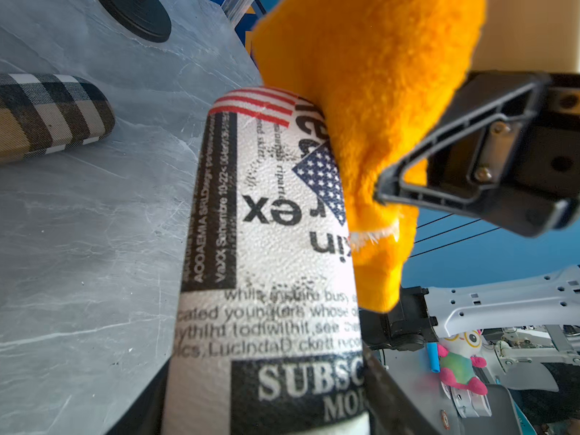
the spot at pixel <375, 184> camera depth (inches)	4.2
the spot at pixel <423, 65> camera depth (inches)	3.1
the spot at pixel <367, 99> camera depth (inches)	3.6
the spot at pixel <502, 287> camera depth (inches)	15.6
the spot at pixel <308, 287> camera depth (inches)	2.9
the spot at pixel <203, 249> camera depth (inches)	2.8
